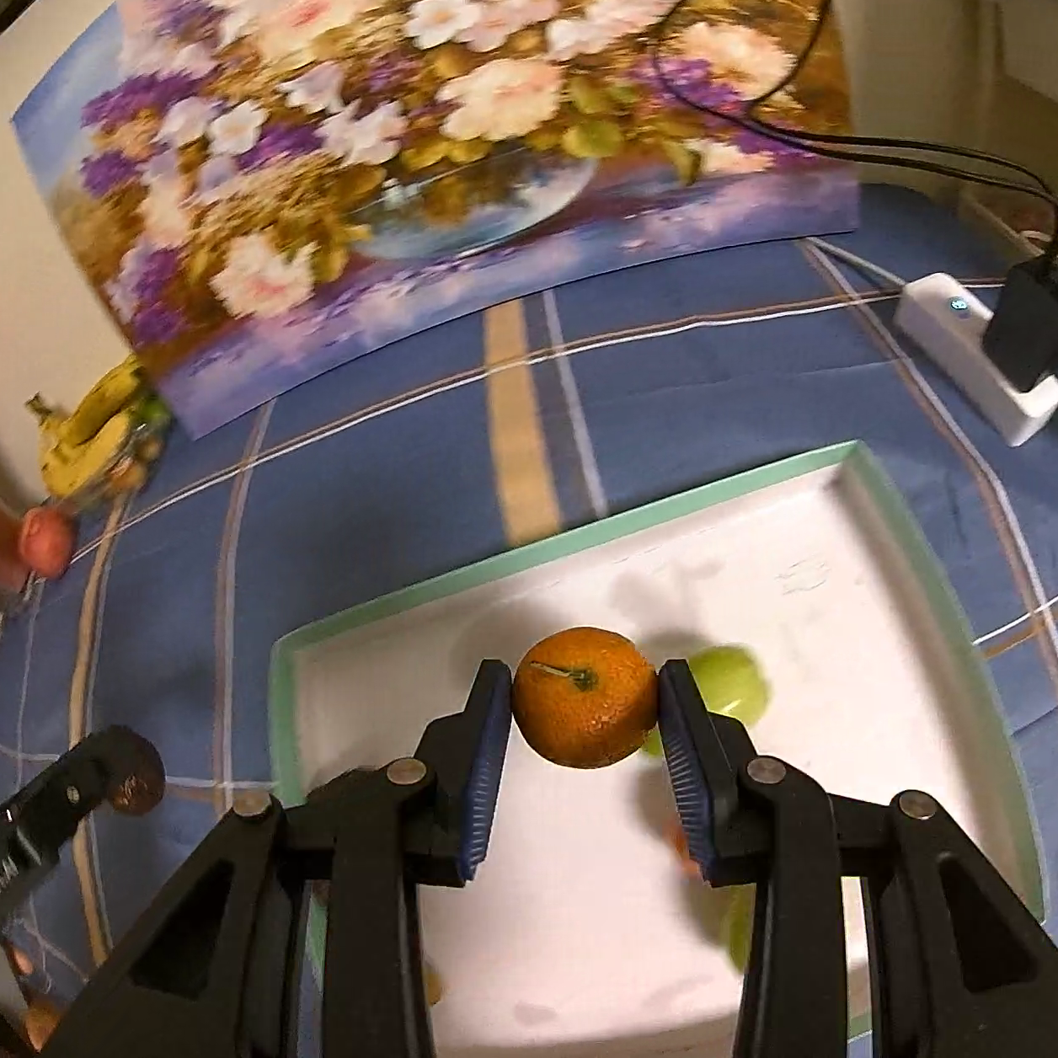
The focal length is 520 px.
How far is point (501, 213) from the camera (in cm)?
28.4
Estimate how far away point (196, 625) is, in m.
0.27
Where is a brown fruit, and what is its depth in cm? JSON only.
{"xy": [583, 694], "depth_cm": 10.6}
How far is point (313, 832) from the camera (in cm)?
6.2
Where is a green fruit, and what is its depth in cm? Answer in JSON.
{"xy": [733, 686], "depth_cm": 16.3}
